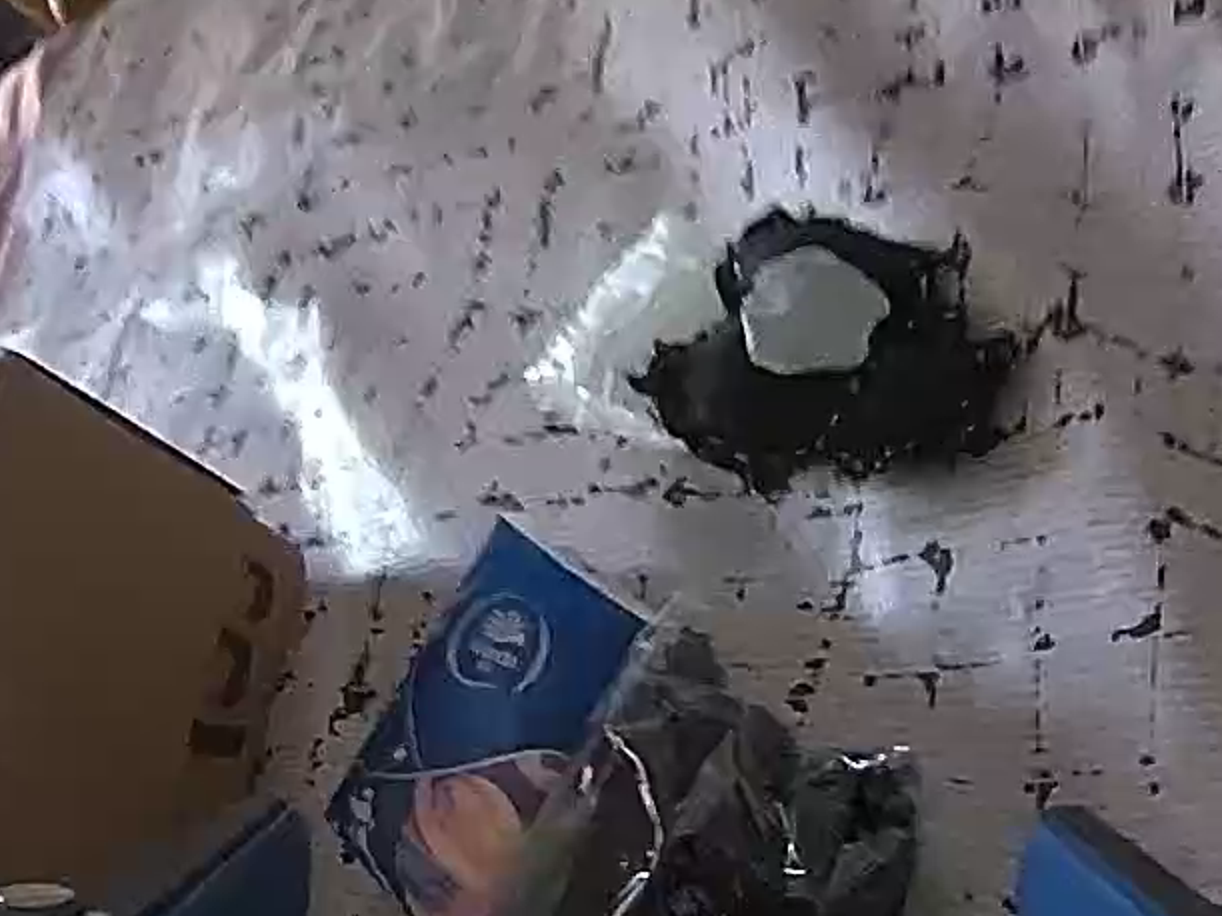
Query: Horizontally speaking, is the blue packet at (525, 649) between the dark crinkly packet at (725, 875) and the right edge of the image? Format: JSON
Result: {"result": "no"}
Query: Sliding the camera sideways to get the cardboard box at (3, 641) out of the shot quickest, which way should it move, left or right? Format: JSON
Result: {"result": "right"}
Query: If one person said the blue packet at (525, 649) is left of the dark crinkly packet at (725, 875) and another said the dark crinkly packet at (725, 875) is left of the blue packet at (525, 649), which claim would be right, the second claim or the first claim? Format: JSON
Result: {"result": "the first claim"}
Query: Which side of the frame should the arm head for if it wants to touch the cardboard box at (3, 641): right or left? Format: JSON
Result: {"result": "left"}
